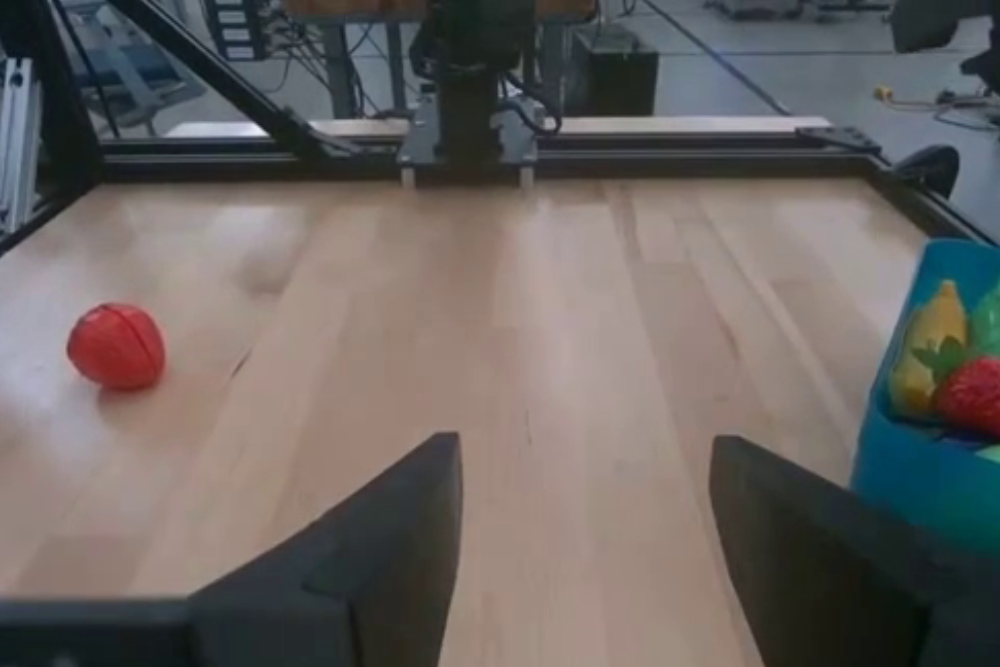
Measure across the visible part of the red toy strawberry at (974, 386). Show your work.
Actual span ≈ 3.4 cm
Edge pixels: (957, 428), (988, 356)
Span in pixels = √((988 - 957)² + (428 - 356)²) = 78 px
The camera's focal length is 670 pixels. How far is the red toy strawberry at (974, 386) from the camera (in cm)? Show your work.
Depth = focal length · actual span / span in pixels = 670 · 3.4 / 78 = 29.2 cm
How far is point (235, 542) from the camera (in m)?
0.284
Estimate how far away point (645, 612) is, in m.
0.255
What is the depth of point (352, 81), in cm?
188.2
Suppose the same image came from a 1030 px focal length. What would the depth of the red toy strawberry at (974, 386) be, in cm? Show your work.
Depth = focal length · actual span / span in pixels = 1030 · 3.4 / 78 = 44.9 cm
